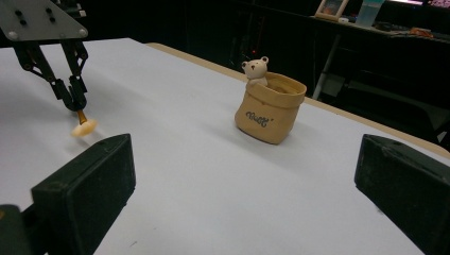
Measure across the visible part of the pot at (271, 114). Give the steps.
True size ≈ 9.8 cm
Edge pixels: (250, 135), (276, 73)
Apparent size = √((276 - 250)² + (135 - 73)²) = 67 px
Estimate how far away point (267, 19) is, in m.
1.95
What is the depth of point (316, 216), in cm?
22.7
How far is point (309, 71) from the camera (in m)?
1.90
